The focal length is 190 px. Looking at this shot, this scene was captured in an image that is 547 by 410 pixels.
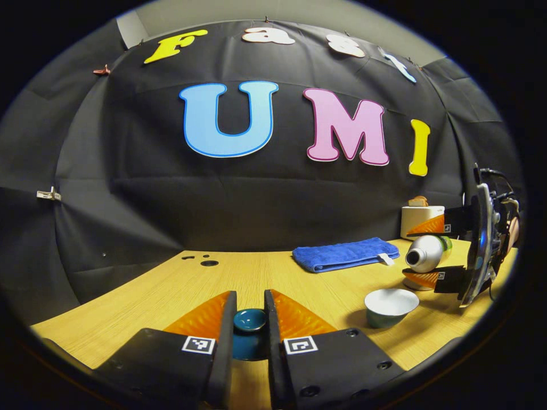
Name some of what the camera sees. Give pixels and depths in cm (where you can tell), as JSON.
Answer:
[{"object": "table", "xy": [160, 296], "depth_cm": 25.8}, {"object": "open teacup", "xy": [390, 305]}, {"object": "teacup lid", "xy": [249, 320], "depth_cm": 10.1}]

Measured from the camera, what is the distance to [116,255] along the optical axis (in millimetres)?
457

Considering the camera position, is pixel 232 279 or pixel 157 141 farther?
pixel 157 141

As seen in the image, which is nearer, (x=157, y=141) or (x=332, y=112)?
(x=157, y=141)

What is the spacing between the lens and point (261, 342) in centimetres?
8.4

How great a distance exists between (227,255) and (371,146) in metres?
0.722

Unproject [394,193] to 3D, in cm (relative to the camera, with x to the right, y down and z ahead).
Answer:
(55.1, -6.2, 69.5)

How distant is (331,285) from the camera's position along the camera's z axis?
1.187 ft

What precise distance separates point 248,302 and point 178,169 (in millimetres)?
499

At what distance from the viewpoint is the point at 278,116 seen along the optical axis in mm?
551

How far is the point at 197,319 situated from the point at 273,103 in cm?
65.7

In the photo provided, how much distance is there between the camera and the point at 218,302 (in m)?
0.113

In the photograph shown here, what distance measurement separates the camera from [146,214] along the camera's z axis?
0.538 meters

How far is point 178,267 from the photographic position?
1.453ft

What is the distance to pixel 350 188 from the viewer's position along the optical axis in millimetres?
653

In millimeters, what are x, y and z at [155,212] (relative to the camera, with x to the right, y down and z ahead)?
(-416, 29, 548)

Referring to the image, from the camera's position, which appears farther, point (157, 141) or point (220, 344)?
point (157, 141)

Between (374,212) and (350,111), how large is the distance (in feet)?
1.551
